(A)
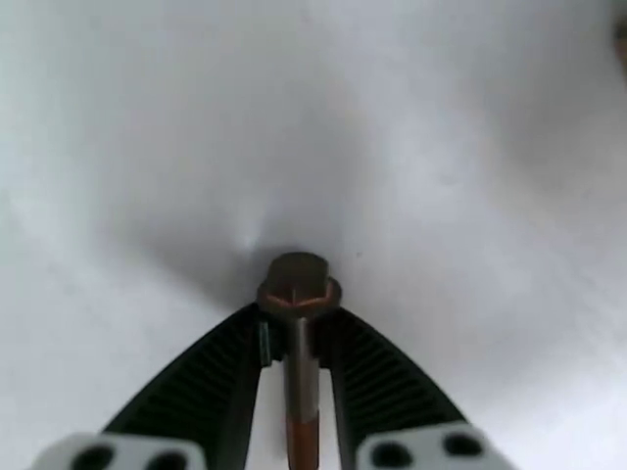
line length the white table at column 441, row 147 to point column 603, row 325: 0.08 m
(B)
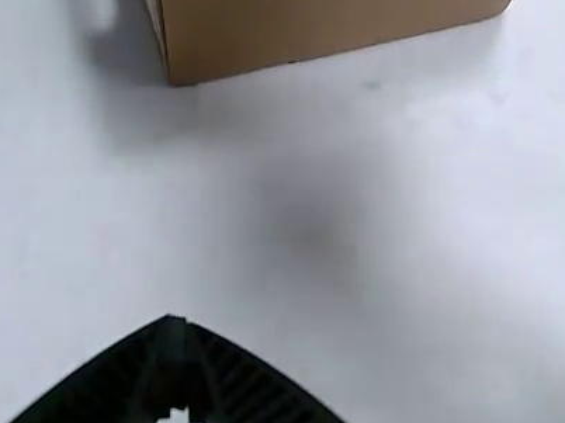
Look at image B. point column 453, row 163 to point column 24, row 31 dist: 0.22 m
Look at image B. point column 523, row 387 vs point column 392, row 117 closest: Point column 523, row 387
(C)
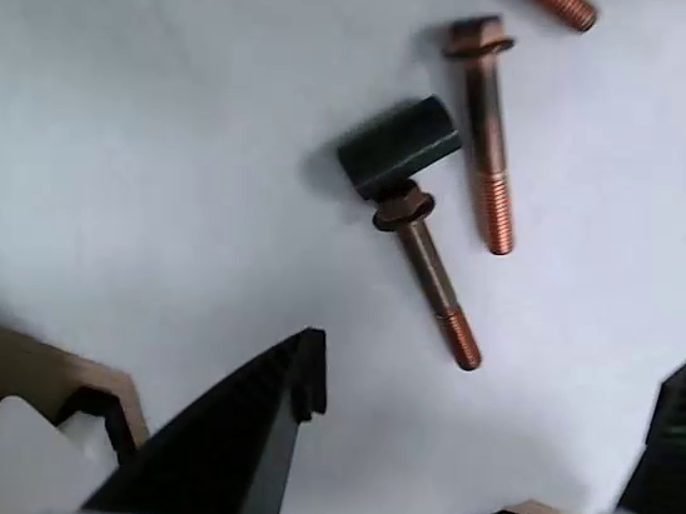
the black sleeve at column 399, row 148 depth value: 0.17 m
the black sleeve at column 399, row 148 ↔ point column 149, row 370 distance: 0.12 m
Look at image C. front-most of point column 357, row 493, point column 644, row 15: Point column 644, row 15
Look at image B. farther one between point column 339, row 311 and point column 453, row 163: Point column 453, row 163
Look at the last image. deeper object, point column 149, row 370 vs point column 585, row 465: Point column 585, row 465
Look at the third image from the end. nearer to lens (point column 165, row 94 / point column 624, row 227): Point column 165, row 94
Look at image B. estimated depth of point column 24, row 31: 0.32 m
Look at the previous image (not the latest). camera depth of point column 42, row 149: 0.28 m
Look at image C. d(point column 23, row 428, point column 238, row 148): 0.11 m
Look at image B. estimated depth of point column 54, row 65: 0.31 m
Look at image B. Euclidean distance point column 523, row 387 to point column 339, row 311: 0.07 m
